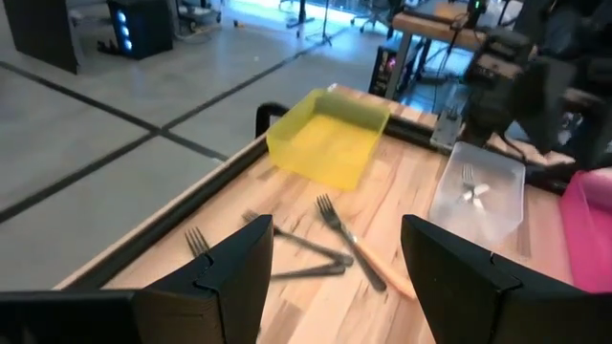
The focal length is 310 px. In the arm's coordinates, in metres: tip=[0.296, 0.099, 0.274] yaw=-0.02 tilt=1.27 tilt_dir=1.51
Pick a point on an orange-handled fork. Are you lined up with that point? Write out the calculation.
Orange-handled fork: at (359, 257)
Going straight down, the gripper lands: below the image
Error right in the image ≈ 0.094 m
Error up in the image ≈ 0.207 m
Image right, in the arm's axes = (cos(yaw), sin(yaw)) = (cos(-0.02), sin(-0.02)) = (1.000, -0.020)
Image up, in the arm's axes = (-sin(yaw), cos(yaw)) = (0.020, 1.000)
Move = error right × image right + error up × image up = 0.094 × (1.000, -0.020) + 0.207 × (0.020, 1.000) = (0.098, 0.205) m
Target = tip + move = (0.296, 0.099) + (0.098, 0.205) = (0.394, 0.304) m
Length of the move = √(0.098² + 0.205²) = 0.227 m
Lined up (within 0.02 m)? 0.227 ≥ 0.02, so no
